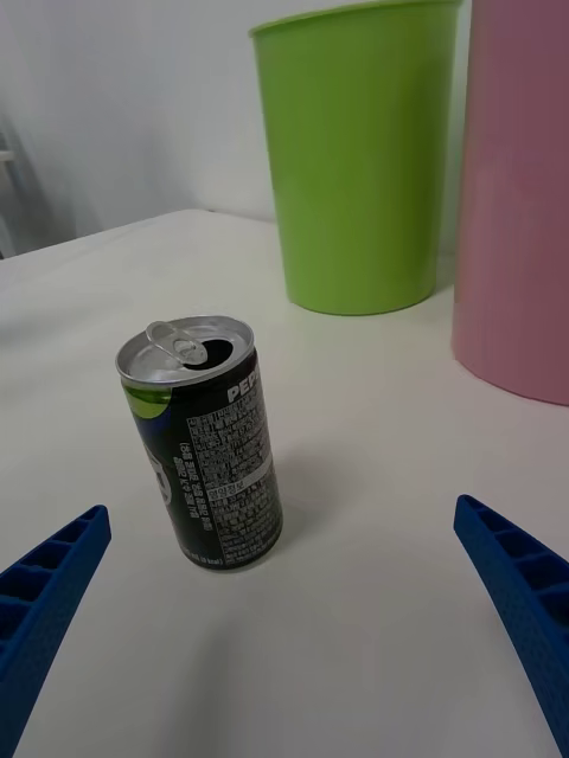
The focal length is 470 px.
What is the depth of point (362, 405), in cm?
30.6
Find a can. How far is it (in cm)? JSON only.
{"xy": [210, 441], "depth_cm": 16.9}
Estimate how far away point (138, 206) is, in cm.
107.9
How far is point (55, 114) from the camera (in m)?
1.204
